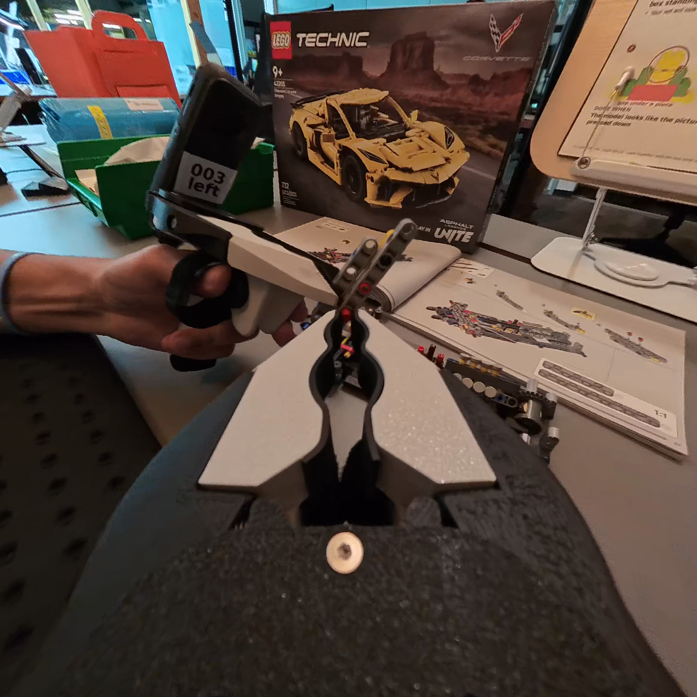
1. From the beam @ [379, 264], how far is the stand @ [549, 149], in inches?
15.1 inches
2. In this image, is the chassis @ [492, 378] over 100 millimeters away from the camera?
yes
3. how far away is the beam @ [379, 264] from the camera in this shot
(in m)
0.140 meters
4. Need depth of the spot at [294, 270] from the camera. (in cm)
15.0 centimeters
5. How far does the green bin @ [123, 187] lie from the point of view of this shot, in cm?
41.6 centimeters
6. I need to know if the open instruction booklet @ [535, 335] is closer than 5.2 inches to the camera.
no
